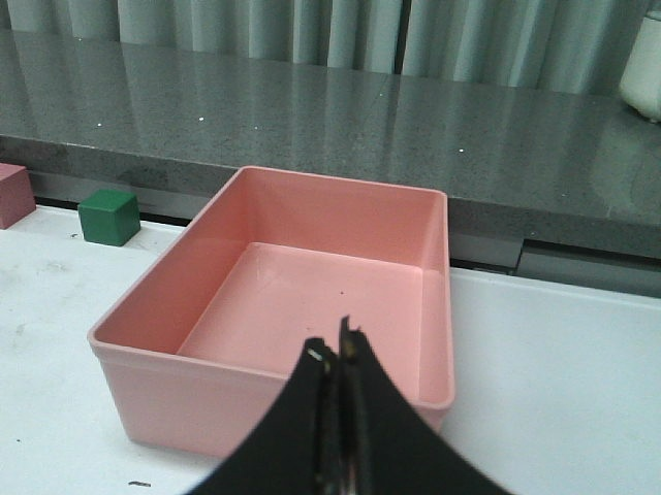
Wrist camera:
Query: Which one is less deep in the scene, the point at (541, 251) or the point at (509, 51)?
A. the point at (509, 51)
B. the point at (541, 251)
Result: B
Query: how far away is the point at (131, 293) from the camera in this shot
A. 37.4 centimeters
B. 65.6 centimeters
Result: A
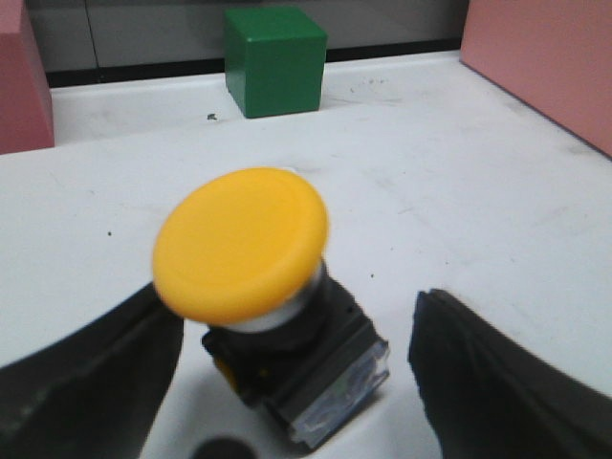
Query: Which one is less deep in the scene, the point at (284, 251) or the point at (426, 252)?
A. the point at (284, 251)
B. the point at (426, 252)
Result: A
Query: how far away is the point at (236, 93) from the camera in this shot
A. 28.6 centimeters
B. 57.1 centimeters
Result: A
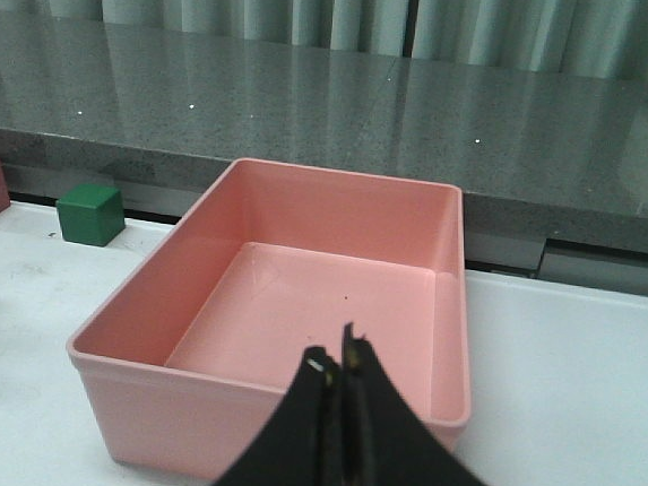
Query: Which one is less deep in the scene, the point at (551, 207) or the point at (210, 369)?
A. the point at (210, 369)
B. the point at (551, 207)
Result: A
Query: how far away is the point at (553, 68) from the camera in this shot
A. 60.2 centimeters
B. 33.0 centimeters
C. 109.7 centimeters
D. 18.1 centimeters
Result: C
